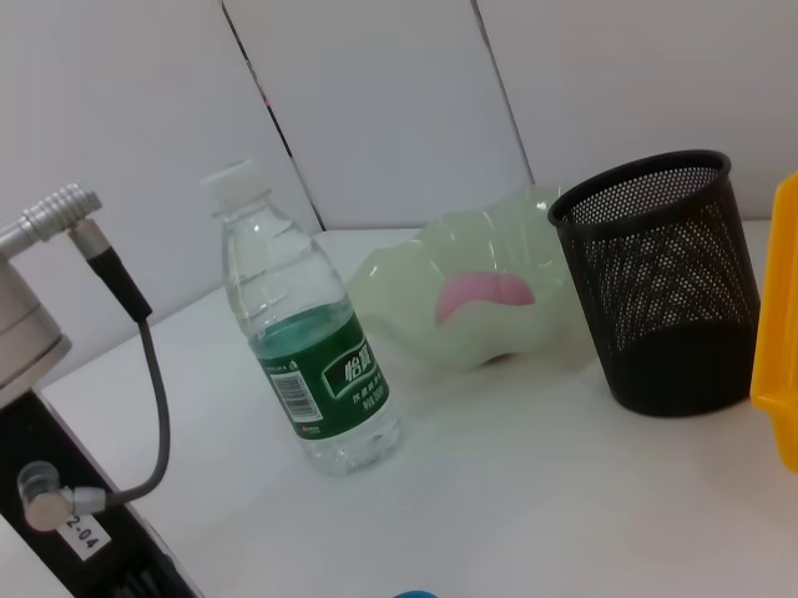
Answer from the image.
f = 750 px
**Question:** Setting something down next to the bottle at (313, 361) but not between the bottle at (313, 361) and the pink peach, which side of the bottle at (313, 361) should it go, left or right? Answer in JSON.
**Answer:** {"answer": "left"}

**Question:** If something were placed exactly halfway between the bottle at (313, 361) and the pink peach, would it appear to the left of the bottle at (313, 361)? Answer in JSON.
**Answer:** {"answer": "no"}

